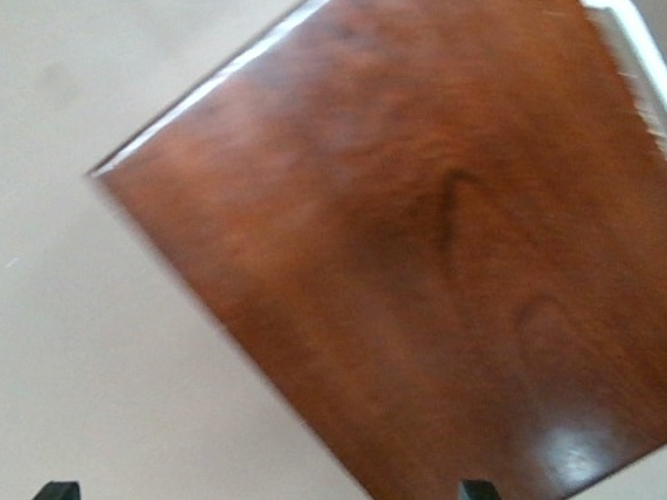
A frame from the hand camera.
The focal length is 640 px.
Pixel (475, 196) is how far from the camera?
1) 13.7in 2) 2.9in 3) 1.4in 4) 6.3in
1)
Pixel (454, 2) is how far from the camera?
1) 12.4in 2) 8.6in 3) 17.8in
1)
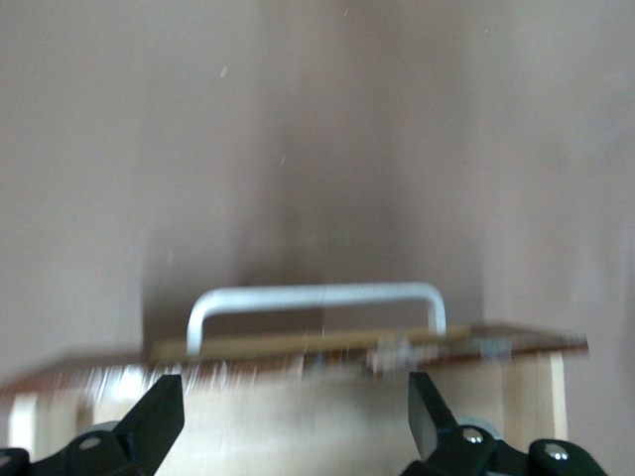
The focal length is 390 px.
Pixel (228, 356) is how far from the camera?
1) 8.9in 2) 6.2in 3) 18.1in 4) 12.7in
1)
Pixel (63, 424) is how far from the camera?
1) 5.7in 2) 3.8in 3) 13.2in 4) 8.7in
4)
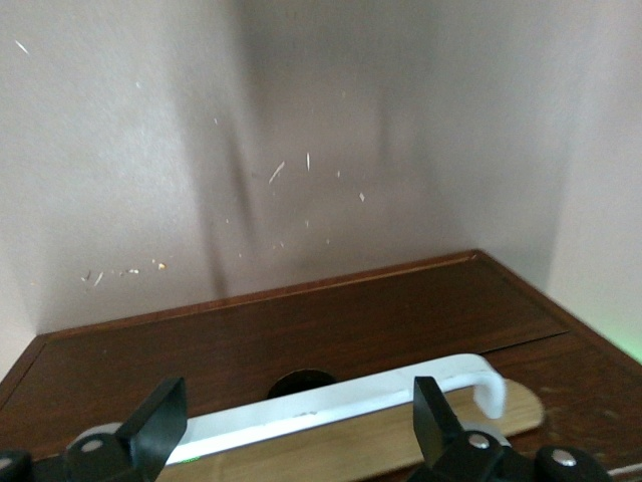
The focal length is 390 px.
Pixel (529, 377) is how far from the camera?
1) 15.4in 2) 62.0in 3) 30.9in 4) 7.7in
4)
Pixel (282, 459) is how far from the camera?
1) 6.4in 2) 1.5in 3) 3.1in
1)
